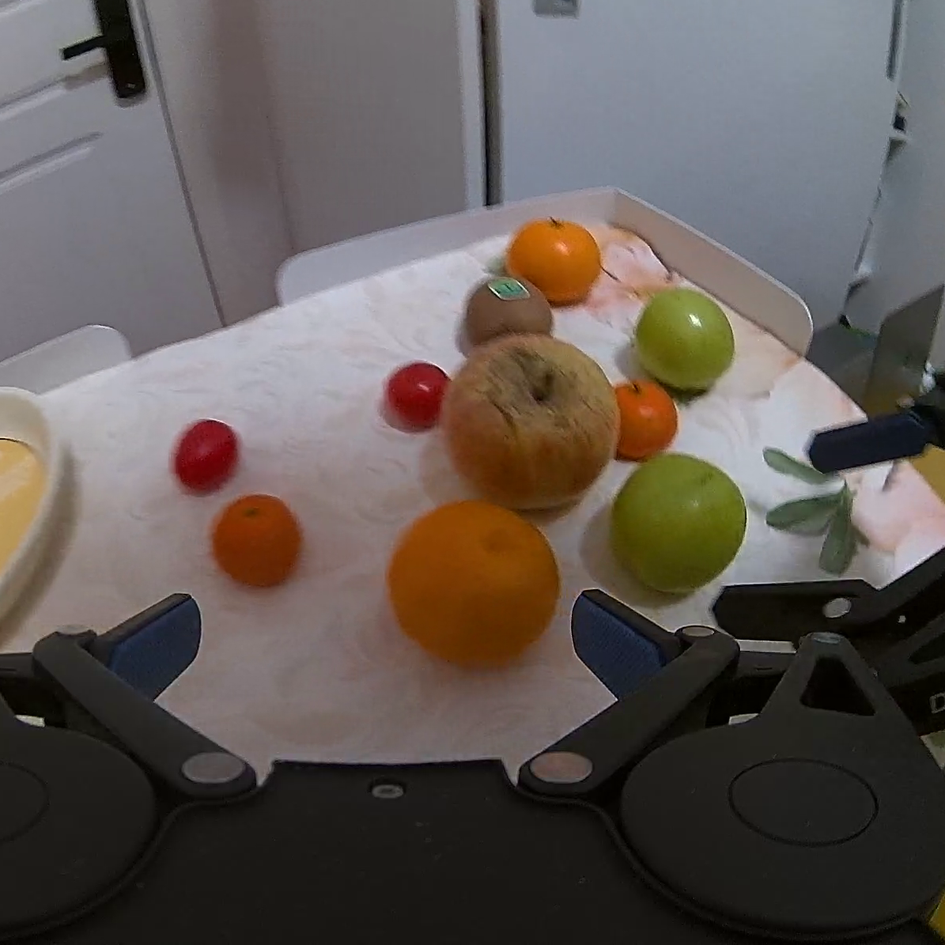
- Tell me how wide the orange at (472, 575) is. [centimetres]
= 5.7
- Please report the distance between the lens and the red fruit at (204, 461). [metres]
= 0.260
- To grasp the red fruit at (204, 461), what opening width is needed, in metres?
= 0.030
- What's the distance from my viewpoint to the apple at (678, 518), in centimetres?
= 18.6
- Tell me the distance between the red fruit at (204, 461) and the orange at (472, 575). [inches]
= 5.6
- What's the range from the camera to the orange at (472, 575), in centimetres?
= 17.8
